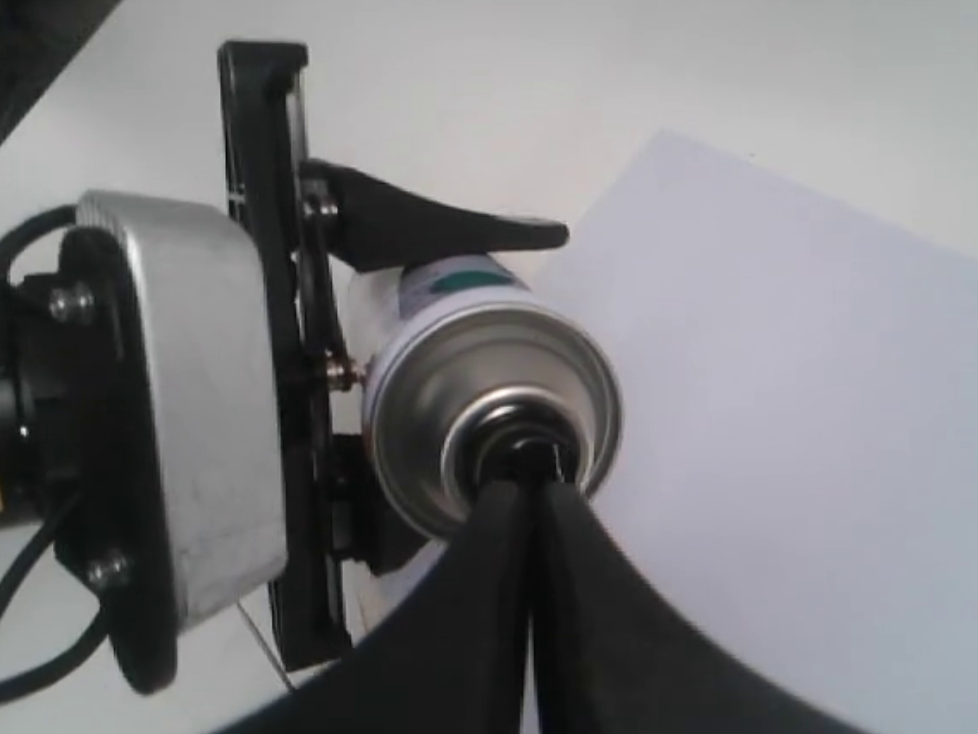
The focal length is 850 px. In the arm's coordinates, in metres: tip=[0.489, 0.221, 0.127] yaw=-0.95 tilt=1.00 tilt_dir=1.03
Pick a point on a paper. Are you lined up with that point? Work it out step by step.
Paper: pixel (839, 485)
Where the gripper would land if lowered straight down: (797, 714)
Offset right in the image ~ 0.021 m
Offset up in the image ~ 0.061 m
Image right, in the arm's axes = (cos(yaw), sin(yaw)) = (cos(-0.95), sin(-0.95)) = (0.582, -0.813)
Image up, in the arm's axes = (-sin(yaw), cos(yaw)) = (0.813, 0.582)
Move = offset right * image right + offset up * image up = 0.021 * (0.582, -0.813) + 0.061 * (0.813, 0.582) = (0.062, 0.018) m
Goal = tip + move = (0.489, 0.221) + (0.062, 0.018) = (0.551, 0.239) m
Distance to move = sqrt(0.062**2 + 0.018**2) = 0.065 m
Lined up (within 0.02 m)? 0.065 >= 0.02, so no
